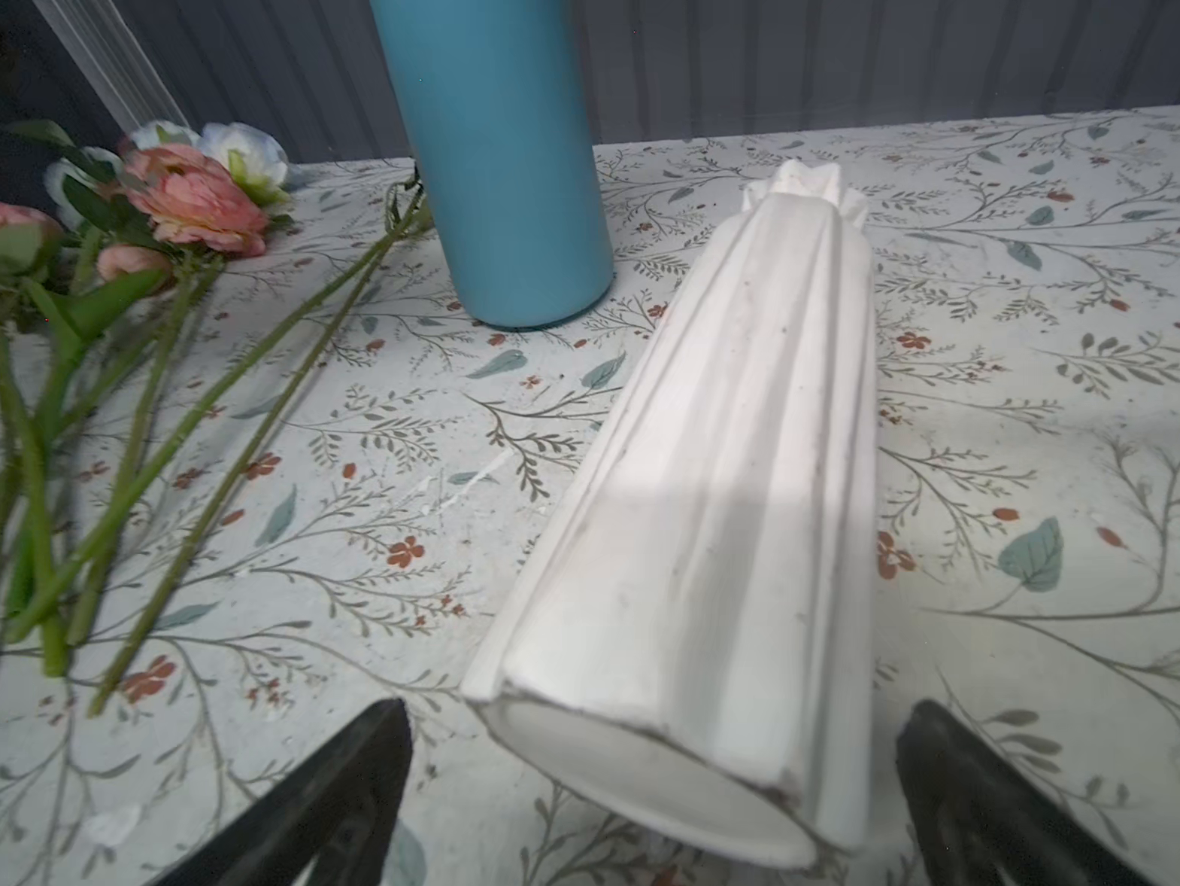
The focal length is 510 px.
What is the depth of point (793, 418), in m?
0.13
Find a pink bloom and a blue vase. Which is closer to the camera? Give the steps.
Pink bloom: pixel (198, 205), depth ~ 38.7 cm
Blue vase: pixel (483, 67), depth ~ 21.6 cm
Depths: 21.6 < 38.7
Answer: blue vase
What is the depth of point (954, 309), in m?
0.27
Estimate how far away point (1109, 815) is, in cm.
12.3
